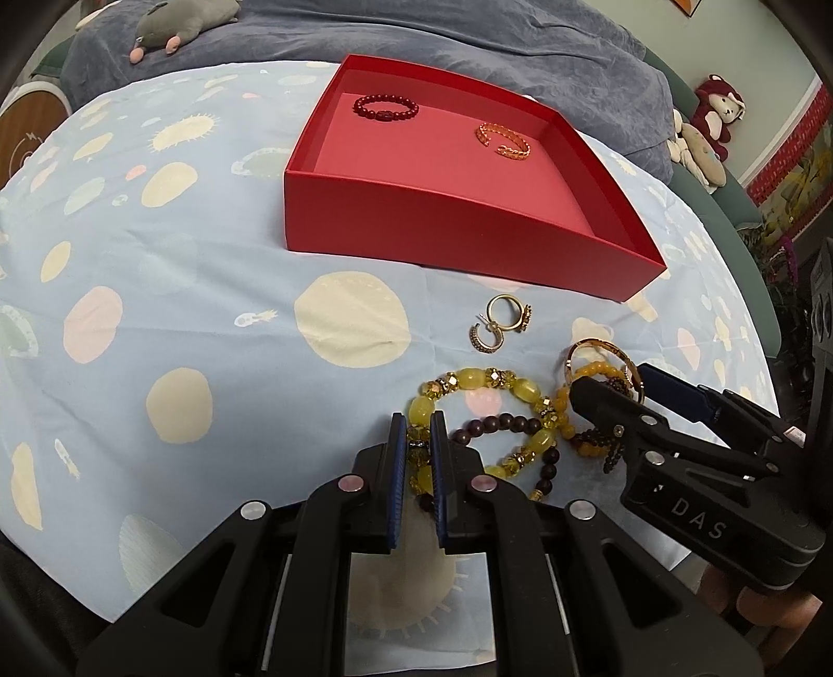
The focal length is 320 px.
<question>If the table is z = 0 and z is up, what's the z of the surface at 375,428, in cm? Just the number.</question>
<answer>0.0</answer>
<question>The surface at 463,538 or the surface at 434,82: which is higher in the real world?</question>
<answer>surface at 463,538</answer>
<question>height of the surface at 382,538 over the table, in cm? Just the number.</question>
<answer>5.2</answer>
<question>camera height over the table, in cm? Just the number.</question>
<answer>12.9</answer>
